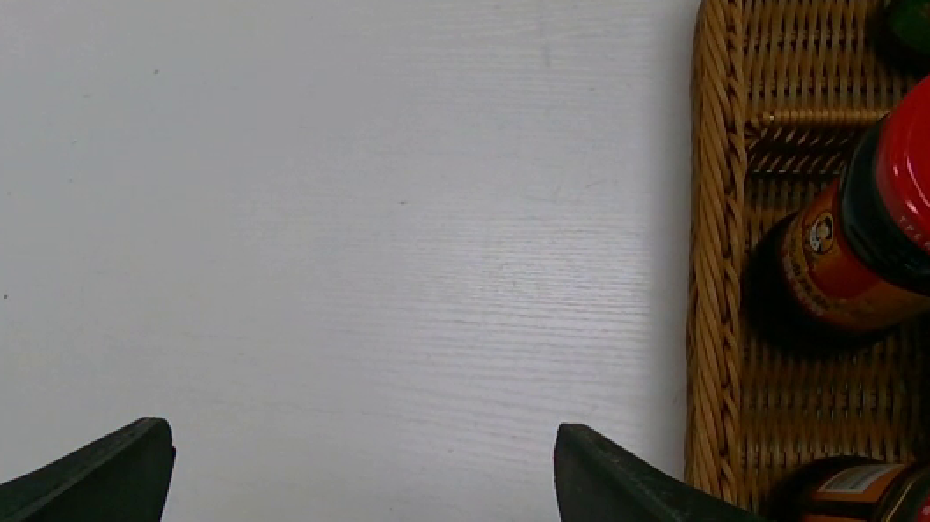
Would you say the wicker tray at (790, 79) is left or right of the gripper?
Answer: right
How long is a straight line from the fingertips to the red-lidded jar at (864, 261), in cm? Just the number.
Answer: 18.4
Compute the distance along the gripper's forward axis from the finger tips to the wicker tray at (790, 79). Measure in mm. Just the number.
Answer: 242
